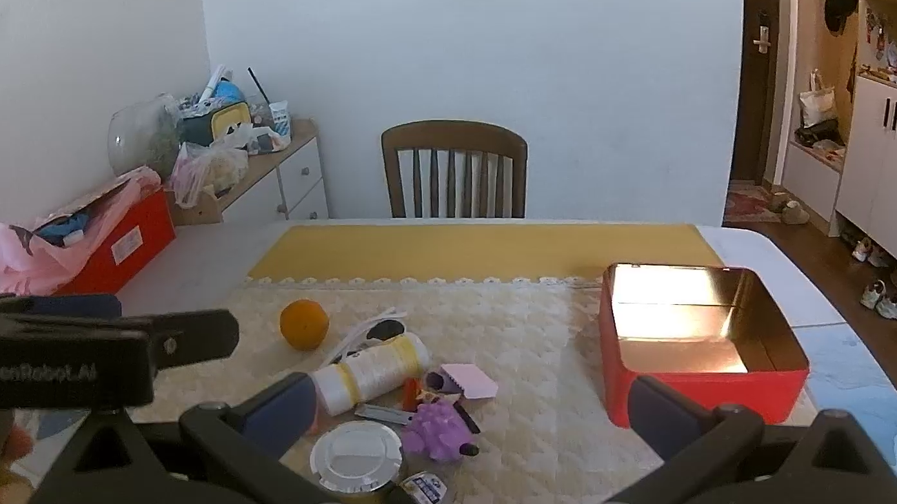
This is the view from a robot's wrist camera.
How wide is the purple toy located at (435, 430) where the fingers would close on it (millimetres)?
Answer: 53 millimetres
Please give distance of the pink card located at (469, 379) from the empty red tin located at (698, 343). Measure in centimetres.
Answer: 26.3 centimetres
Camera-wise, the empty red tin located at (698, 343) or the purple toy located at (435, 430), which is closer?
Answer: the purple toy
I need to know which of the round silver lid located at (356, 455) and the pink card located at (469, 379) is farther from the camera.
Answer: the pink card
